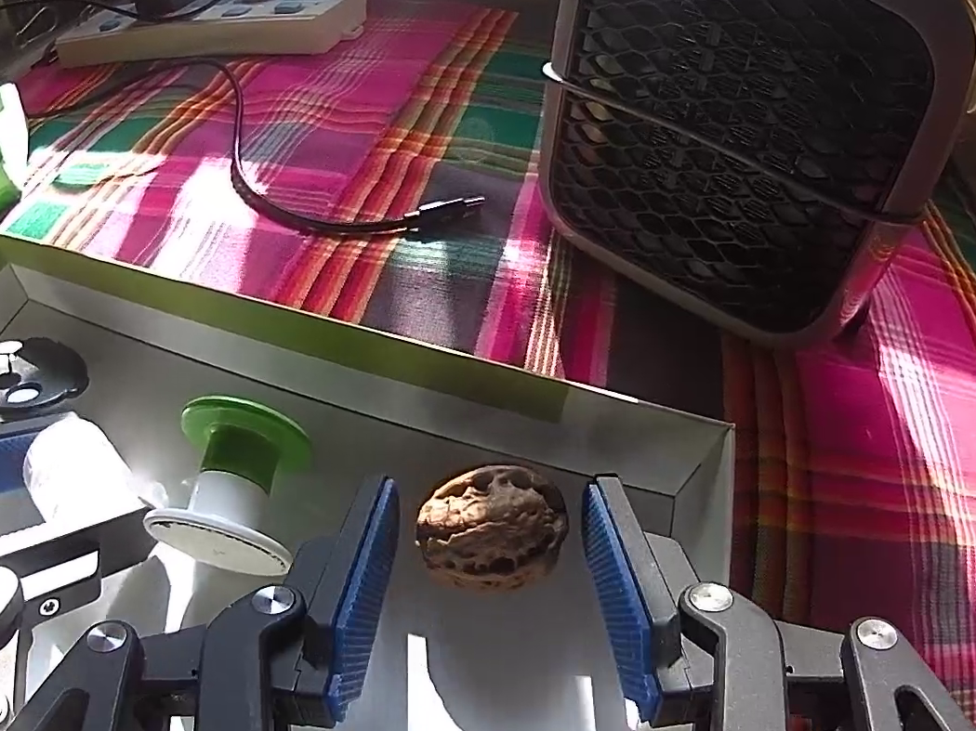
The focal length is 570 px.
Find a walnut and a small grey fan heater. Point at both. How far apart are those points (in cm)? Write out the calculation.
Walnut: at (491, 529), depth ≈ 10.5 cm
Small grey fan heater: at (759, 69), depth ≈ 11.4 cm
Offset in the image plane ≈ 12.0 cm
Depth offset = 11.4 − 10.5 = 0.9 cm
Total distance = √(offset in the image plane² + depth offset²) = √(12.0² + 0.9²) = 12.0 cm
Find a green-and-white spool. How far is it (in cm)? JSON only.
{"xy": [248, 442], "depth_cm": 11.5}
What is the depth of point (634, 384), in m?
0.16
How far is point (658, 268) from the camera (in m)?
0.17
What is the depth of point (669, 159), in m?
0.14
